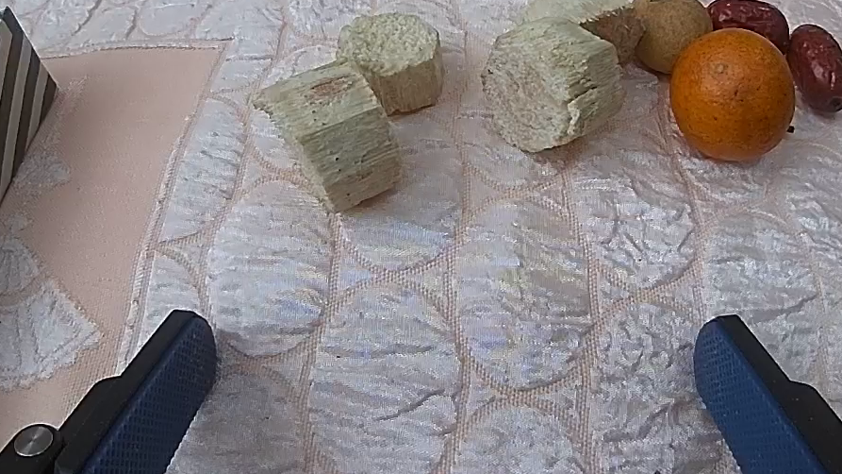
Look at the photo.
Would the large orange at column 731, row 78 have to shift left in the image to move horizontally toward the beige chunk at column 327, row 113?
Yes.
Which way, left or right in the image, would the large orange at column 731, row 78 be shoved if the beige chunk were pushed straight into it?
Right.
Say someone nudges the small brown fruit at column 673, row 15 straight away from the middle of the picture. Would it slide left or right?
Right.
